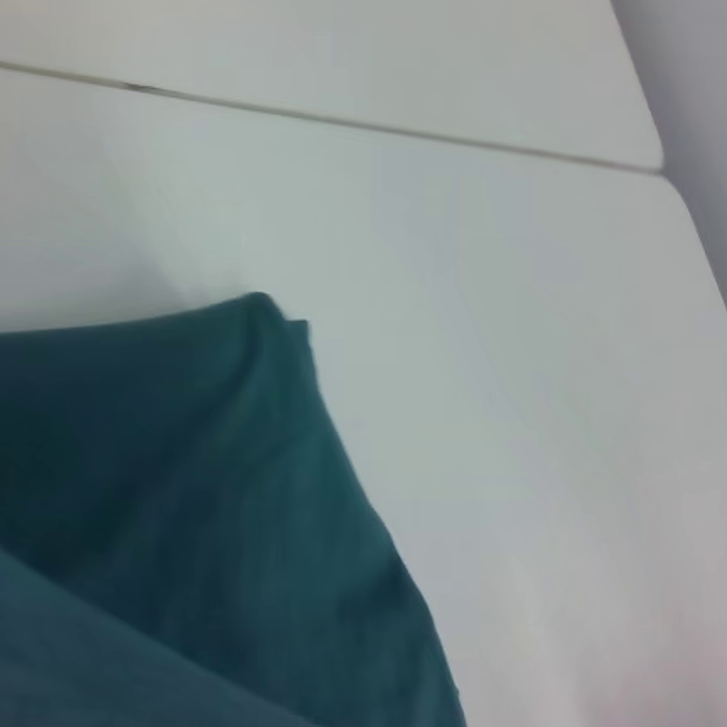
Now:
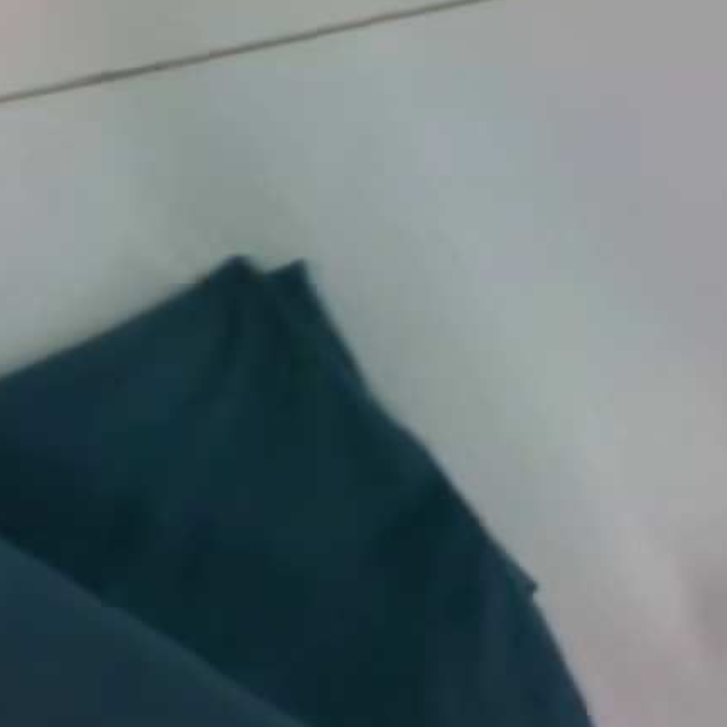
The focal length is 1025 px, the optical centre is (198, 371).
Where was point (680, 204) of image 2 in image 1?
[592, 373]
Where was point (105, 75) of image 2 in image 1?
[145, 86]
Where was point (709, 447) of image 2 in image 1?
[592, 597]
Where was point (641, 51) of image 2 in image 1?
[578, 232]
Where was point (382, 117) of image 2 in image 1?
[373, 213]
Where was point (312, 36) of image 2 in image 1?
[327, 120]
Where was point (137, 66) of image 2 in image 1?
[175, 89]
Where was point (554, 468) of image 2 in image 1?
[470, 579]
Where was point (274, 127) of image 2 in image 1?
[283, 188]
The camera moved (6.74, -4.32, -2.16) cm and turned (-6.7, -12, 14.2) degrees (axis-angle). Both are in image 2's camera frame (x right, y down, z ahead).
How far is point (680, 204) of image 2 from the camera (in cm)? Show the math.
Same point in image 1: (592, 373)
Lens distortion: small
Without the rotation = (592, 373) rotated by (6.7, 12, -14.2) degrees = (840, 109)
Shift in x = 840 − 680 = 160 px
Pixels from centre = 840 − 198 = 642 px
Depth = (focal length × move right − pixels from centre × move ahead) / shift = (1025 × 6.74 − 642 × (-2.16)) / 160 = (6908.5 − (-1386.72)) / 160 = 8295.22 / 160 = 51.8 cm
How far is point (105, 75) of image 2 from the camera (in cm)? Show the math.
Same point in image 1: (145, 86)
Lens distortion: small
Without the rotation = (145, 86) rotated by (6.7, 12, -14.2) degrees = (274, -53)
Shift in x = 274 − 105 = 169 px
Pixels from centre = 274 − 198 = 76 px
Depth = (focal length × move right − pixels from centre × move ahead) / shift = (1025 × 6.74 − 76 × (-2.16)) / 169 = (6908.5 − (-164.16)) / 169 = 7072.66 / 169 = 41.9 cm
